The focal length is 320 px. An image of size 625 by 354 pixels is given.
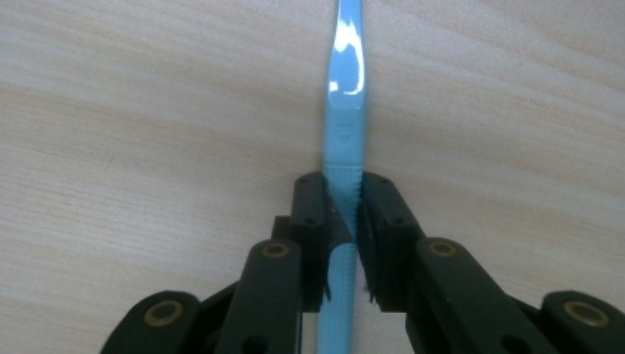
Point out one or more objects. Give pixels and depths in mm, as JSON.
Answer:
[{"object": "light blue toothbrush", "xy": [347, 111], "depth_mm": 91}]

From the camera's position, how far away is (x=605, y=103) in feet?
0.354

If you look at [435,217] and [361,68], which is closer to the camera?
[361,68]

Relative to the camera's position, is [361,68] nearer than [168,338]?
No

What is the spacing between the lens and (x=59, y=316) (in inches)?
5.50

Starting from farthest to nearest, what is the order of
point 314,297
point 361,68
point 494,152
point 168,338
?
point 494,152 → point 361,68 → point 314,297 → point 168,338

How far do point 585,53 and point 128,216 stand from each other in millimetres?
172

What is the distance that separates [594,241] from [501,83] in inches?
2.89

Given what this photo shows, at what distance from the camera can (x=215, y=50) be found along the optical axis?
4.22 inches

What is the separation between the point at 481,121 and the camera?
111 mm

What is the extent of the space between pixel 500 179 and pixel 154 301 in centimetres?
11.6

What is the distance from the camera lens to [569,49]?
0.339ft

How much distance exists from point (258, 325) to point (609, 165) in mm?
134

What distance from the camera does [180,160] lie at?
118 millimetres

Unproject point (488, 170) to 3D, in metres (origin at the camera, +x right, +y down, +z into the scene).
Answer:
(0.064, -0.002, 0.116)

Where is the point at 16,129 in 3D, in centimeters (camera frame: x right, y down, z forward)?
(-10.8, -1.7, 11.7)

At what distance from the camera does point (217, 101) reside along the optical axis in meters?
0.112

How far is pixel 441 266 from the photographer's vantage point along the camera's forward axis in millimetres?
62
